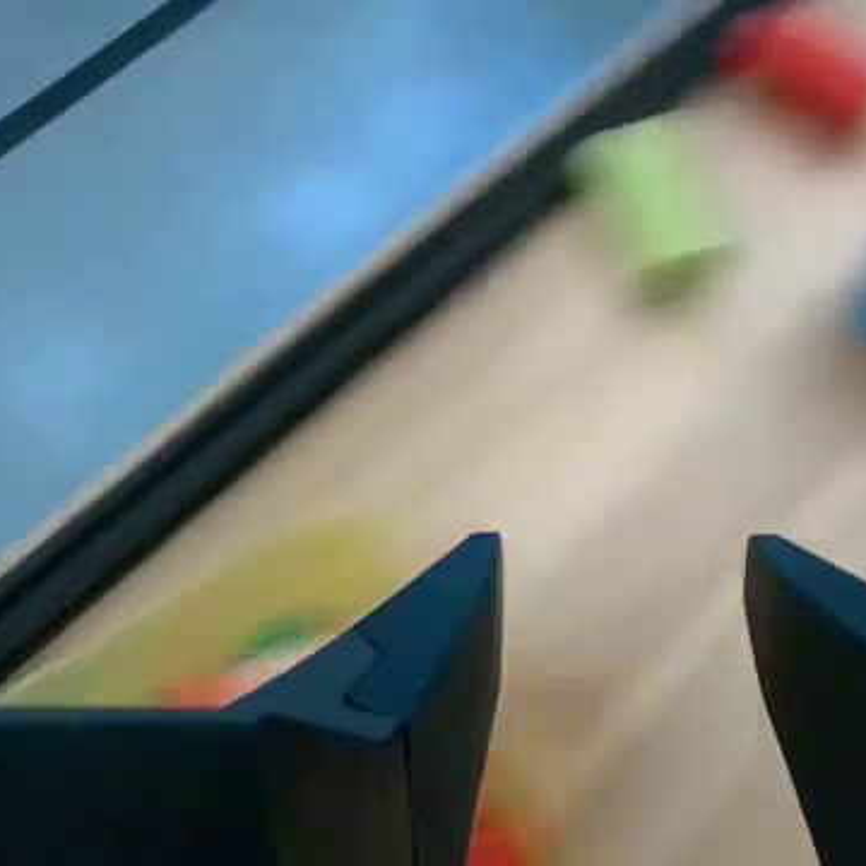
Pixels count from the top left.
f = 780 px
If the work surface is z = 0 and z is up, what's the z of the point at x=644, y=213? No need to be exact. 3 centimetres
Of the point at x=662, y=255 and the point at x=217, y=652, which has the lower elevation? The point at x=217, y=652
